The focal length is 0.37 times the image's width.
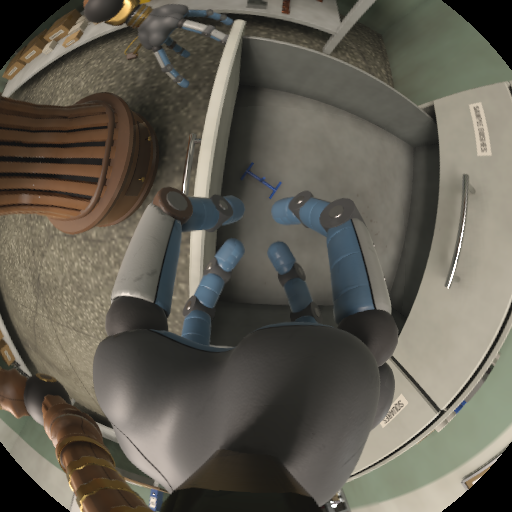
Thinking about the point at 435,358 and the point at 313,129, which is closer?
the point at 435,358

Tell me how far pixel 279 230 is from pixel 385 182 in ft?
1.000

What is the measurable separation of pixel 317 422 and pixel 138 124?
840 millimetres

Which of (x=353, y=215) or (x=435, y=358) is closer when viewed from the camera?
(x=353, y=215)

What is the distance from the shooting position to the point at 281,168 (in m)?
0.345

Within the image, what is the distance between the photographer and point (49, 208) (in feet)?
1.162

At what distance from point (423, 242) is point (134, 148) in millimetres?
913

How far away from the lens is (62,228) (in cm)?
48.2

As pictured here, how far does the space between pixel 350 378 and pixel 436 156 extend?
577mm

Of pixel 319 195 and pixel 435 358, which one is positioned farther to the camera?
pixel 319 195

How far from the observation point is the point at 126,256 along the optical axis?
0.199ft

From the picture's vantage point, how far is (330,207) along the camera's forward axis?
0.312 feet

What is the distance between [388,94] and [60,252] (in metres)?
1.604

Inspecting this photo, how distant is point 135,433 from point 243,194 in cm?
36.4

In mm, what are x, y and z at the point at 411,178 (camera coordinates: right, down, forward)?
(435, -217, 376)

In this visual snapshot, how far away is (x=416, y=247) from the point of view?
0.376 m

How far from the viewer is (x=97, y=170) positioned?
433 millimetres

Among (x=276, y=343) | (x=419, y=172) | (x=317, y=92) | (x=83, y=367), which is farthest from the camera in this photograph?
(x=83, y=367)

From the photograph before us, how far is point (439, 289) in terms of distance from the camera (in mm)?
208

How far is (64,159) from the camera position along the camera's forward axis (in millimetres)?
337

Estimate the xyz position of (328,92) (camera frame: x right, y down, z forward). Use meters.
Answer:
(0.146, -0.329, 0.263)

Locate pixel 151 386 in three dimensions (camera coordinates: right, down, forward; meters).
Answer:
(-0.025, 0.032, 0.034)

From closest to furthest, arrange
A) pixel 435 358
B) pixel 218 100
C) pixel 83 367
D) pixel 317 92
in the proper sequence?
pixel 218 100, pixel 435 358, pixel 317 92, pixel 83 367
